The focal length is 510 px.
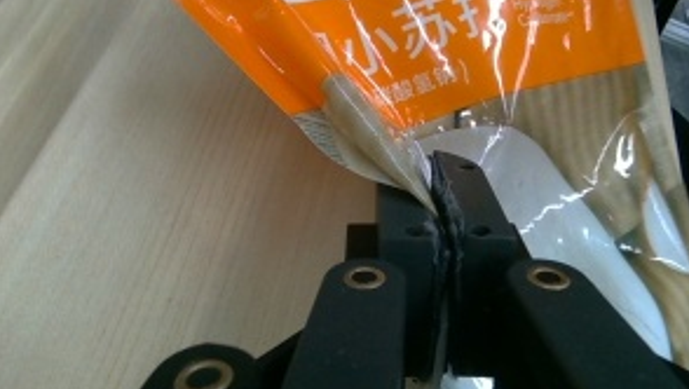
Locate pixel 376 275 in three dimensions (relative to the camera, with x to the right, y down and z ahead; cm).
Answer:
(0.5, 1.1, 7.2)

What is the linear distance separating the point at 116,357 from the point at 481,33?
0.11m

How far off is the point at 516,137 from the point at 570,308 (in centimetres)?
5.6

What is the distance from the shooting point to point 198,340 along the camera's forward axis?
0.12 metres

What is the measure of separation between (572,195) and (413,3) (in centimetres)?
5.7

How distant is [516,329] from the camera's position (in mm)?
67

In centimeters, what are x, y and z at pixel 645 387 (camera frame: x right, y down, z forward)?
(3.0, 2.0, 5.0)

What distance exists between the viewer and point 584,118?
0.385 feet

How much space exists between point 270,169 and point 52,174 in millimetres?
52

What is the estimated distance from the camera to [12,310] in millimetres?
114

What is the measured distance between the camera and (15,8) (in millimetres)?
144

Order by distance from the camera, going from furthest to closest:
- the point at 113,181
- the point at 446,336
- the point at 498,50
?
the point at 113,181
the point at 498,50
the point at 446,336

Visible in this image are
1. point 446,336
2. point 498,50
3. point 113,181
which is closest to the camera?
point 446,336

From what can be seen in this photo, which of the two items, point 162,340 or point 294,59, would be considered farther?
point 162,340

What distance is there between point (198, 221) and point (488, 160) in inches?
2.87

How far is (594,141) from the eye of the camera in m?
0.12

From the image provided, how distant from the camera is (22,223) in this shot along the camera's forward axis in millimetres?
122

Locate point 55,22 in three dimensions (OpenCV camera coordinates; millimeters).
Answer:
(-81, -49, 145)

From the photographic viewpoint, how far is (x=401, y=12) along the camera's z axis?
101mm

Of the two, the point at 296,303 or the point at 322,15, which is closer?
the point at 322,15

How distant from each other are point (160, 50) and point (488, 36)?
0.10m

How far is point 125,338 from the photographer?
117 millimetres
